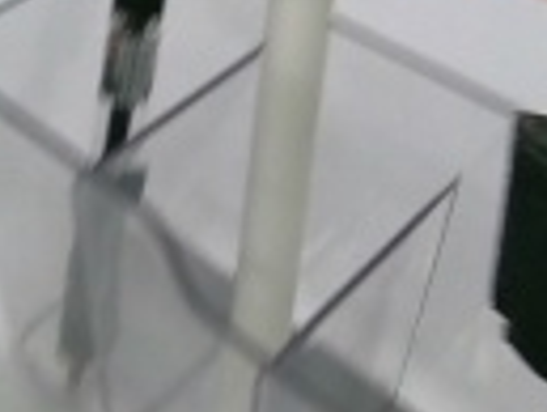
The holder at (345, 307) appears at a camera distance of 6.5 in.
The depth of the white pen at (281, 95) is 7.0 in.
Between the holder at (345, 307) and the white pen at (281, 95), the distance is 1.6 in.
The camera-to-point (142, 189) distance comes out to 6.8 in.
